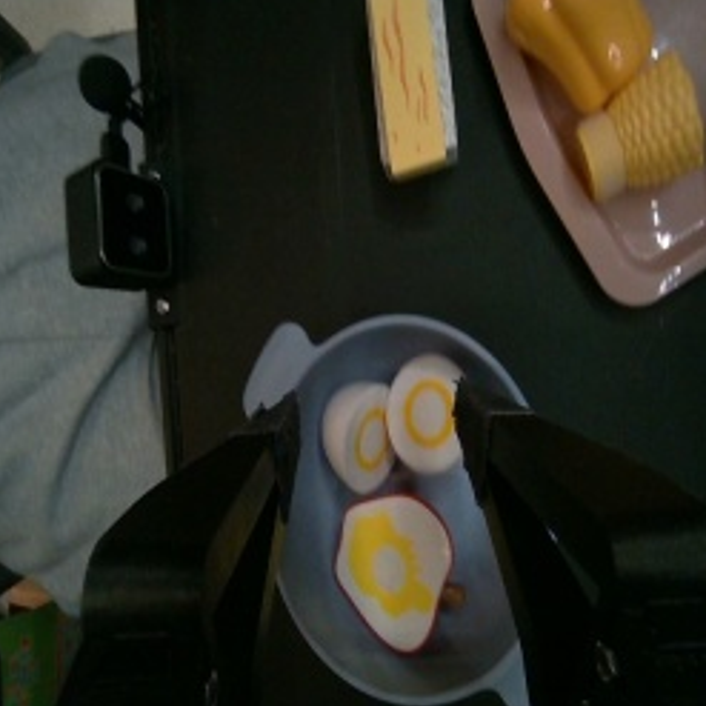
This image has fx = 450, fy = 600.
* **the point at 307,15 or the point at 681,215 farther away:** point at 307,15
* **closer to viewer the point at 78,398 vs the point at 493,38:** point at 493,38
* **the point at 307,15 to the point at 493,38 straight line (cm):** 11.2
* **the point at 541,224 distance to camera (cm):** 23.6
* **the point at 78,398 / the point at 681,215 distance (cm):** 40.9
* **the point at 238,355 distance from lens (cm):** 27.8
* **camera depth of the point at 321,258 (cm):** 26.6
